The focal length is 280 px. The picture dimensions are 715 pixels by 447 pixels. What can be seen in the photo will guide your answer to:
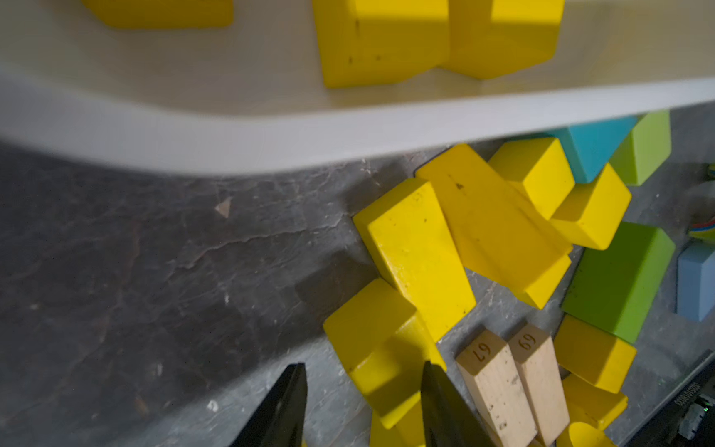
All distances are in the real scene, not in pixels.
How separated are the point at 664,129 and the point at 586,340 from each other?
11.4cm

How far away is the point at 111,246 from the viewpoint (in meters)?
0.079

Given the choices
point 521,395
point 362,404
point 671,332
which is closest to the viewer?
point 362,404

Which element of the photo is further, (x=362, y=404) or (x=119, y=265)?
(x=362, y=404)

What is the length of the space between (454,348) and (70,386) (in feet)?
0.485

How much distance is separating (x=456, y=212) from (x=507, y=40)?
2.17 inches

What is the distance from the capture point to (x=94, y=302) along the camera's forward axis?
0.260ft

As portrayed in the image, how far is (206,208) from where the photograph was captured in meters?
0.086

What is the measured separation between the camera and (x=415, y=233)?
10.3 centimetres

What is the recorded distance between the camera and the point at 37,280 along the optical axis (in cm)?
7.4

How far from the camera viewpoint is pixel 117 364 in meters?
0.084

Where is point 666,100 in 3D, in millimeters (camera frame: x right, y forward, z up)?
(68, 60, 25)

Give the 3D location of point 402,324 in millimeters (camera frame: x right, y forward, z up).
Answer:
(15, 91, -31)

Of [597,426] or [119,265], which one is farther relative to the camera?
[597,426]

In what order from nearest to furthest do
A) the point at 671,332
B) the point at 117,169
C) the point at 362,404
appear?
the point at 117,169, the point at 362,404, the point at 671,332

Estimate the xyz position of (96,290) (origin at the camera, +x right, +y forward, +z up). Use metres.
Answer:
(-0.073, 0.079, -0.018)

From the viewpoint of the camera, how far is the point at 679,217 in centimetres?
21.8

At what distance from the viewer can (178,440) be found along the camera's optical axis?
0.096 meters

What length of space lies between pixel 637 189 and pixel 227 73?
0.827ft

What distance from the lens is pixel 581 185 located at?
4.80 inches

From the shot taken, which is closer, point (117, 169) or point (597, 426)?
point (117, 169)

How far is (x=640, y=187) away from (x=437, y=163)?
0.176 m

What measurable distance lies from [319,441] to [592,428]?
19.4cm
